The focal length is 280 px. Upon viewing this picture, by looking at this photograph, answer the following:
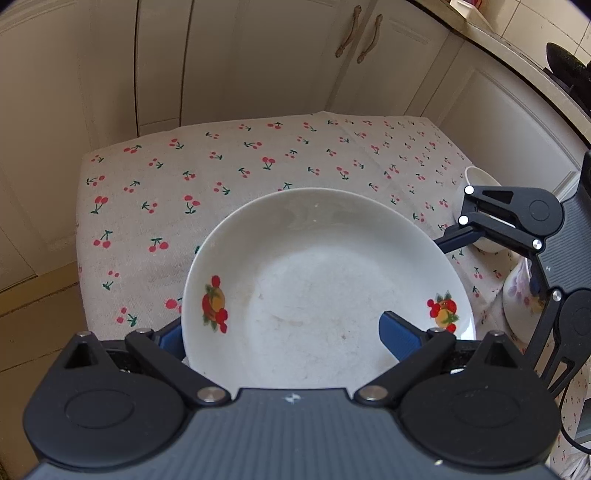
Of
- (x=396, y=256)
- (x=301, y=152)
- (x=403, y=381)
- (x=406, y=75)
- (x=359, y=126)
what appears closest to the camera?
(x=403, y=381)

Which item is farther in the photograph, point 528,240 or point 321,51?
point 321,51

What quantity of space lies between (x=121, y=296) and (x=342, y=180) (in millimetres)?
215

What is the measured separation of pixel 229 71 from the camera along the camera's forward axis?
42.6 centimetres

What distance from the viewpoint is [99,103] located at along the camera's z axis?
326 mm

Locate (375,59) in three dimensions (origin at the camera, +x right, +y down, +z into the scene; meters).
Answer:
(0.211, -0.483, 0.560)

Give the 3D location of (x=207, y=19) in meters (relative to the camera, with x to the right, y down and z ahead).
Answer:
(-0.138, -0.369, 0.312)

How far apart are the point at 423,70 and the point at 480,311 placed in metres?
0.82

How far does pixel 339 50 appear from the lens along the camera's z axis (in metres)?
0.50

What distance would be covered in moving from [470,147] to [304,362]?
2.834 ft

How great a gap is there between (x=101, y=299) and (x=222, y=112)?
47.8 centimetres

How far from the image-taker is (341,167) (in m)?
0.27

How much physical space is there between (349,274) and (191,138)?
0.617 feet

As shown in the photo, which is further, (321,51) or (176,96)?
(321,51)

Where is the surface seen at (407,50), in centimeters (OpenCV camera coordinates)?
(32.1, -55.0, 57.1)

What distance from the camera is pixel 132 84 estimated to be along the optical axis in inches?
13.41

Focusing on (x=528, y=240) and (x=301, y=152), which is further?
(x=301, y=152)

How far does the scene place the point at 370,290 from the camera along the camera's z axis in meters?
0.18

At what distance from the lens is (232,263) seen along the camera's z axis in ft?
0.51

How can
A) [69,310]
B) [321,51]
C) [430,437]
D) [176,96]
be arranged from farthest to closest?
[69,310]
[321,51]
[176,96]
[430,437]

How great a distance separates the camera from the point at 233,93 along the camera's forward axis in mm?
477

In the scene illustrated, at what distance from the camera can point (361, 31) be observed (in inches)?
18.36

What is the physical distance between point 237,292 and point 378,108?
0.81 m
